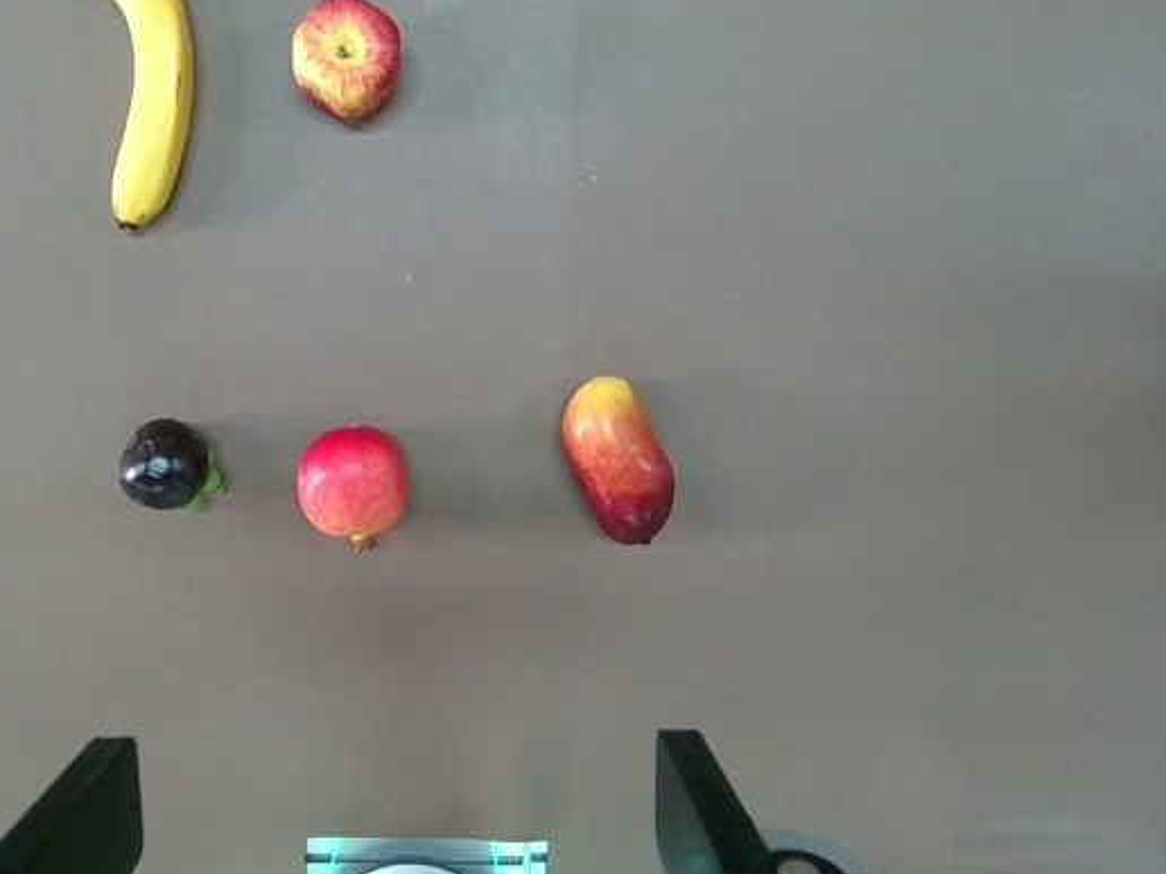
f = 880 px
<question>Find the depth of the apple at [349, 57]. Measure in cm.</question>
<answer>I'd estimate 54.7 centimetres.</answer>
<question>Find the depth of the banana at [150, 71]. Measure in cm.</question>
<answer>I'd estimate 55.8 centimetres.</answer>
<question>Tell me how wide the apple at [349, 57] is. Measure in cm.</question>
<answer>Looks like 7.2 centimetres.</answer>
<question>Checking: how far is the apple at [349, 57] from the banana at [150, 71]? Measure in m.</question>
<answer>~0.129 metres</answer>
